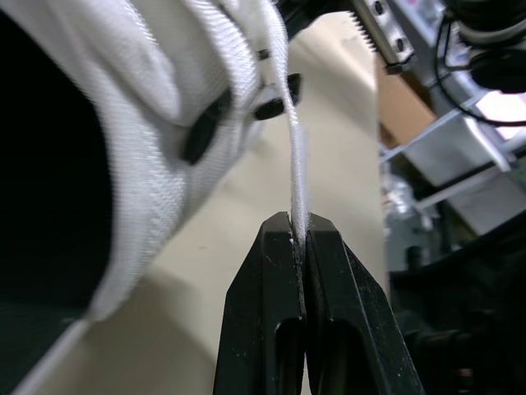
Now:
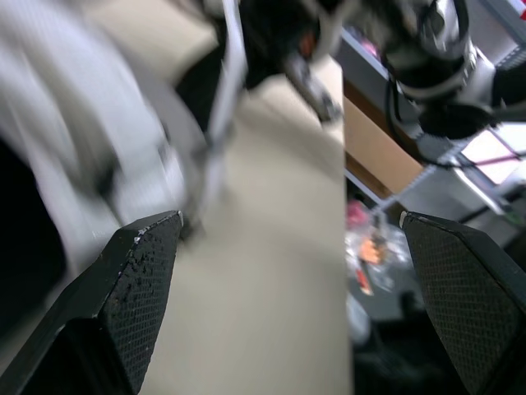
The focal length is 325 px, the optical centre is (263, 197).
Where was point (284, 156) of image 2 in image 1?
[318, 102]
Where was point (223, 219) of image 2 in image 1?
[262, 174]
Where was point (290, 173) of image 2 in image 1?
[324, 121]
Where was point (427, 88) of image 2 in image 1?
[491, 32]
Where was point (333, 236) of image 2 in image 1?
[368, 194]
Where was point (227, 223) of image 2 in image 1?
[266, 179]
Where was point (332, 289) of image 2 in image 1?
[369, 252]
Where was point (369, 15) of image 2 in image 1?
out of view
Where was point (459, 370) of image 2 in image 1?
on the gripper
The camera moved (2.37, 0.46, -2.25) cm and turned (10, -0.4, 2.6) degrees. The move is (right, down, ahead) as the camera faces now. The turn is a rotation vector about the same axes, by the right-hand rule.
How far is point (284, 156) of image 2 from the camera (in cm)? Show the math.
In image 1: (318, 102)
Lens distortion: small
Without the rotation = (318, 102) rotated by (-10, 0.4, -2.6) degrees = (315, 159)
Disparity in x = 315 - 284 = 31 px
Pixels from centre = 315 - 263 = 52 px
Depth = (focal length * move right - pixels from centre * move ahead) / disparity = (325 * 2.37 - 52 * (-2.25)) / 31 = (770.25 - (-117)) / 31 = 887.25 / 31 = 28.6 cm
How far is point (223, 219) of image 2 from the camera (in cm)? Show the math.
In image 1: (262, 174)
Lens distortion: small
Without the rotation = (262, 174) rotated by (-10, 0.4, -2.6) degrees = (265, 231)
Disparity in x = 265 - 223 = 42 px
Pixels from centre = 265 - 263 = 2 px
Depth = (focal length * move right - pixels from centre * move ahead) / disparity = (325 * 2.37 - 2 * (-2.25)) / 42 = (770.25 - (-4.5)) / 42 = 774.75 / 42 = 18.4 cm
